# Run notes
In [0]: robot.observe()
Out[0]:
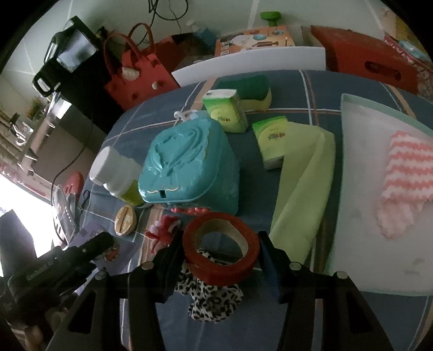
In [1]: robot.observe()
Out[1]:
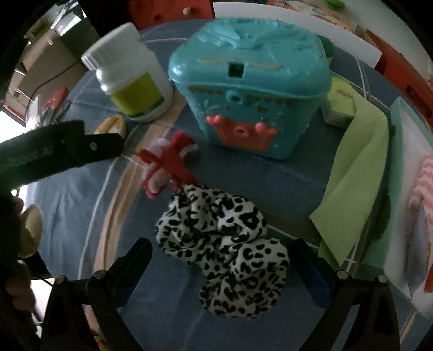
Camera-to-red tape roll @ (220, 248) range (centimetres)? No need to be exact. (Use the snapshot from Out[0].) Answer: 17
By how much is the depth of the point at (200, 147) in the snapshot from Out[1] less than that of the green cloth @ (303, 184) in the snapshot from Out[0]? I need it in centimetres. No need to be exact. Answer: 3
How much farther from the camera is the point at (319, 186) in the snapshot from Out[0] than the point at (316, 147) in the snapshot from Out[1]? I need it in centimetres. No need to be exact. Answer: 4
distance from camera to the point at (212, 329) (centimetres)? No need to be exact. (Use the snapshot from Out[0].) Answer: 14
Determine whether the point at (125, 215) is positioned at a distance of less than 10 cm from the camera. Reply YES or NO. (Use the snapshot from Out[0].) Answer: NO.
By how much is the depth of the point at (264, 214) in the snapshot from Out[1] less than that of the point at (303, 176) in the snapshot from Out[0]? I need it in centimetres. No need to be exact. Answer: 5
